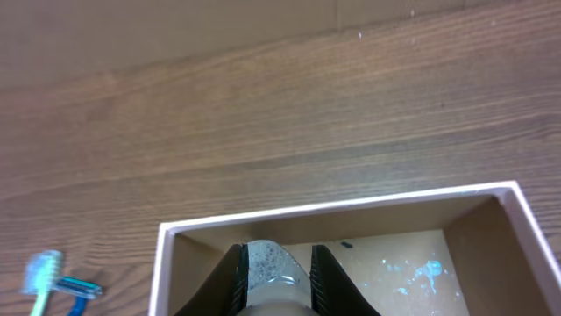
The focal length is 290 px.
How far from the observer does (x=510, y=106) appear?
0.26 meters

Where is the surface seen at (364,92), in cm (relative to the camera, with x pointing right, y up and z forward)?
(9.1, 6.8, 30.1)

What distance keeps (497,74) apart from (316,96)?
181 mm

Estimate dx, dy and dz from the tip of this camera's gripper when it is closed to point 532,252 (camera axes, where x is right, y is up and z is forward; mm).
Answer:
(119, -10, 36)

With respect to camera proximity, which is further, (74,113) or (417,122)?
(74,113)

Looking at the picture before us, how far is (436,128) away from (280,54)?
19.4 centimetres

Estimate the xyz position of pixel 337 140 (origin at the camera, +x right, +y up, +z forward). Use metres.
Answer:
(0.059, 0.017, 0.282)

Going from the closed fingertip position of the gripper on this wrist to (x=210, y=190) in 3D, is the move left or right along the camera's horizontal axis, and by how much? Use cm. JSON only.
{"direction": "left", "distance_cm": 6.7}

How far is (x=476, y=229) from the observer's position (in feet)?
0.57

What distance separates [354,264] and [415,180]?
9.2 cm

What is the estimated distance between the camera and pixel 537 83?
27.0cm

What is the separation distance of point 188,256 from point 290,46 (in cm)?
27.4

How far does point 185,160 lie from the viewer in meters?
0.30

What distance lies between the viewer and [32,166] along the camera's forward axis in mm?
342

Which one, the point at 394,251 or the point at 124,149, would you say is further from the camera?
the point at 124,149

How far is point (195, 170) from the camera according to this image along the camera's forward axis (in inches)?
11.68

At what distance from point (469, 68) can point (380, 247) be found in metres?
0.21

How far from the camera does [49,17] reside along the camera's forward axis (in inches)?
12.27

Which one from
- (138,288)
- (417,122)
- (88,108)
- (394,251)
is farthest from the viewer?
(88,108)

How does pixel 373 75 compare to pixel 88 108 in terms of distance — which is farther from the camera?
pixel 88 108

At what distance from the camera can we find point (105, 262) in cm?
26.9

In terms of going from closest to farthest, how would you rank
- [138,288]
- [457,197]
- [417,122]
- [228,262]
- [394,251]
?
[228,262]
[457,197]
[394,251]
[138,288]
[417,122]

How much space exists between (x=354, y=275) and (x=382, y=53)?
23.7 cm

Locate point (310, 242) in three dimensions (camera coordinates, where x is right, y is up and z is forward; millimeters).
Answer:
(28, -73, 241)

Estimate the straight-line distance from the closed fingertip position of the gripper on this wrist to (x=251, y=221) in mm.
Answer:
71

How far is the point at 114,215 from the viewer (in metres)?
0.29

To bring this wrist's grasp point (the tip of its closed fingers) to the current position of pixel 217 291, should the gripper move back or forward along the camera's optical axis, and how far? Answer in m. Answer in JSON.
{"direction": "back", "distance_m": 0.032}
